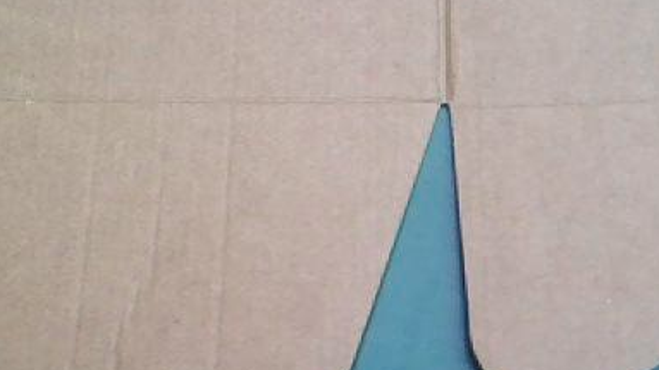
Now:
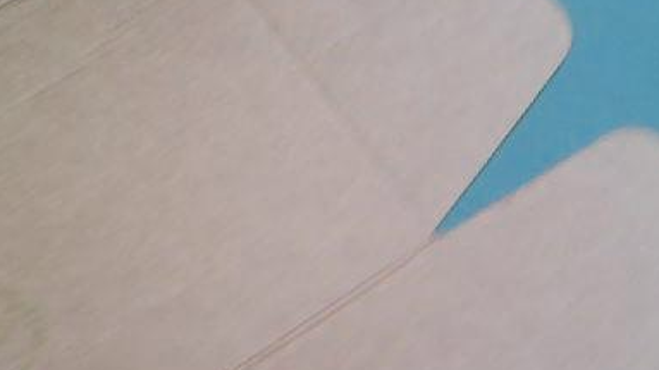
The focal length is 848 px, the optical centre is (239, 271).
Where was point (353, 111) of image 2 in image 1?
out of view
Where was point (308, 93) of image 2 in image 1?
out of view
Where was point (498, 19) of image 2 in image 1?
out of view
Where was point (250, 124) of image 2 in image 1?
out of view
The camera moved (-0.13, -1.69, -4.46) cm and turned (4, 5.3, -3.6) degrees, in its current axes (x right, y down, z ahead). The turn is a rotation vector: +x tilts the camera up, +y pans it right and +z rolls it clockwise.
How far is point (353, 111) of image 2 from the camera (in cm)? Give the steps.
Same point in image 1: out of view, so can't triangulate
Depth by eye ≈ 34.1 cm
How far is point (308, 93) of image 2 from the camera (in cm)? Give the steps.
Same point in image 1: out of view, so can't triangulate
Depth by eye ≈ 34.4 cm
